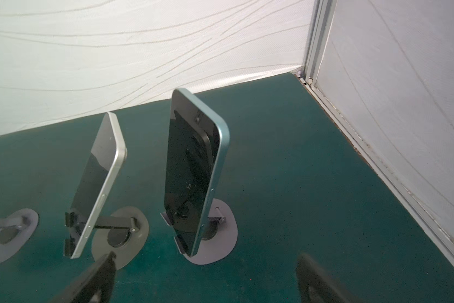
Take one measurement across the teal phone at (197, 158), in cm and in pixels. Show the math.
Real size ≈ 15.2 cm
Edge pixels: (189, 256), (202, 101)
Apparent size = sqrt((202 - 189)^2 + (256 - 101)^2) = 156 px
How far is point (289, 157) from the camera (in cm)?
32.1
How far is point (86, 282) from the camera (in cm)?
7.7
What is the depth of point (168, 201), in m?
0.223
